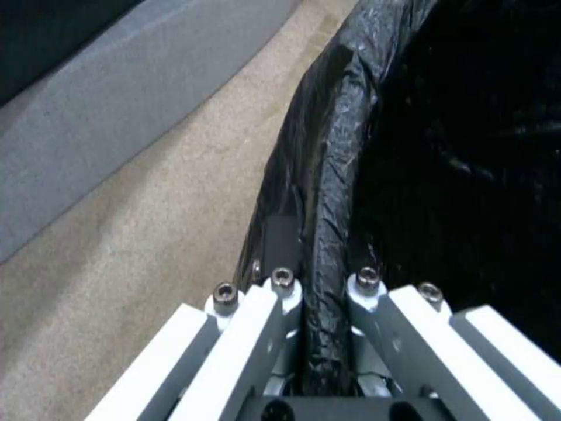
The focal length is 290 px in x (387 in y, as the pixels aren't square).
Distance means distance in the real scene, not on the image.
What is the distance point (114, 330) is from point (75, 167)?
0.642 feet

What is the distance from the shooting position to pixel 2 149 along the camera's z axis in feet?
1.110

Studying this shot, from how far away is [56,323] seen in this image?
39.1 centimetres

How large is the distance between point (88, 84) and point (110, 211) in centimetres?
15.9

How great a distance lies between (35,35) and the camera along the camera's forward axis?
0.308 meters

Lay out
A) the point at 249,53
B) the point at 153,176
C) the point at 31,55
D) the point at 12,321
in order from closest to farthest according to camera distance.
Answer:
1. the point at 31,55
2. the point at 12,321
3. the point at 153,176
4. the point at 249,53

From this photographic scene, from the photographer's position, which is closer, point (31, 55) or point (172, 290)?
point (31, 55)

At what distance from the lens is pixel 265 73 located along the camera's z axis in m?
0.680

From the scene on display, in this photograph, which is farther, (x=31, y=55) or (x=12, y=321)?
(x=12, y=321)

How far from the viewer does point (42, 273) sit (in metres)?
0.416

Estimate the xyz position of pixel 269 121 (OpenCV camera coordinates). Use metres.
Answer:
(-0.022, -0.143, 0.613)

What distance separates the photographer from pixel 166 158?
0.536 m

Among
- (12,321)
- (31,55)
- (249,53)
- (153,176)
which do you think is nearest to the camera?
(31,55)

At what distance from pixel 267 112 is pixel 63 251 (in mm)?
418

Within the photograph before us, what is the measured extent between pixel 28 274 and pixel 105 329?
0.137 meters

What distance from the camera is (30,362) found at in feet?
1.206

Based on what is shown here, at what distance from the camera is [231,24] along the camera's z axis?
22.50 inches

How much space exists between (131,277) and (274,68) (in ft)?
1.559

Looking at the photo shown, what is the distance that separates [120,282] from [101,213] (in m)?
0.105

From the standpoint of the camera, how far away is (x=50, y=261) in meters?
0.426

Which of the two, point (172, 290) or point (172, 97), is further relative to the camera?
point (172, 97)

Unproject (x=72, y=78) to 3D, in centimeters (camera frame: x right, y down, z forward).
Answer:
(-27.0, -12.9, 36.6)

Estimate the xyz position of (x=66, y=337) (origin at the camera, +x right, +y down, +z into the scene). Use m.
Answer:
(-0.292, 0.131, 0.385)
